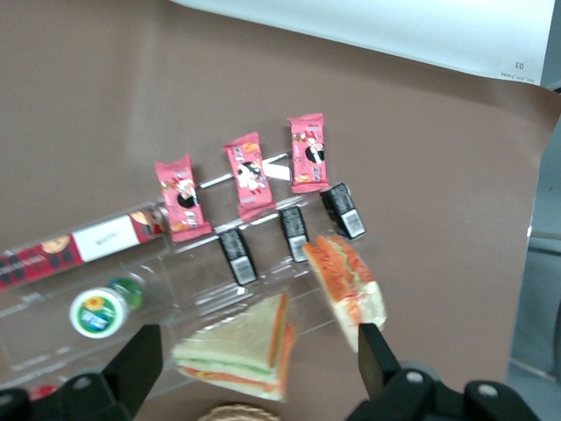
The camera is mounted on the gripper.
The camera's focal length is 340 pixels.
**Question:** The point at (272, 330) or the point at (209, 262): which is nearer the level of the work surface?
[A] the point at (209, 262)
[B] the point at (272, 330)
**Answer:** A

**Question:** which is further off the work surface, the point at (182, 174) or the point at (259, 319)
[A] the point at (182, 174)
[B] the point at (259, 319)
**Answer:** B

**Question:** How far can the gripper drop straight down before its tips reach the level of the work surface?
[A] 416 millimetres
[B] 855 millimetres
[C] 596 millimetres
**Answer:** A

